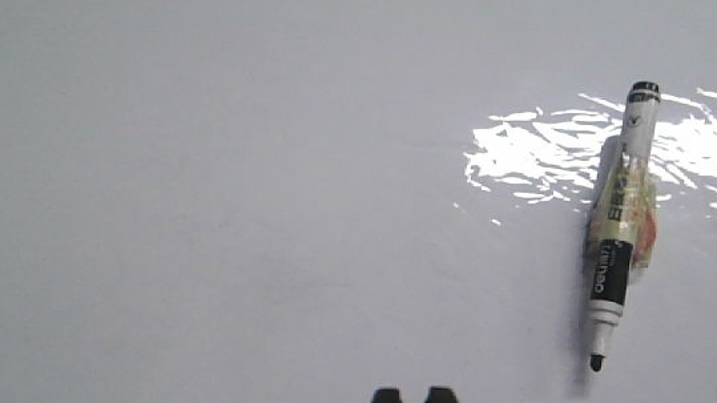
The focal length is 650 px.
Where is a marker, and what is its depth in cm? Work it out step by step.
Location: (621, 208)
Edges: (601, 368), (637, 83)
Apparent size = sqrt((637 - 601)^2 + (368 - 83)^2) = 287 px
Physical size ≈ 13.5 cm
Distance from the camera = focal length * physical size / apparent size = 650 * 13.5 / 287 = 30.6 cm
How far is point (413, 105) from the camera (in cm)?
34.4
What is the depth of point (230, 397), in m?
0.292
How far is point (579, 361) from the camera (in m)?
0.298
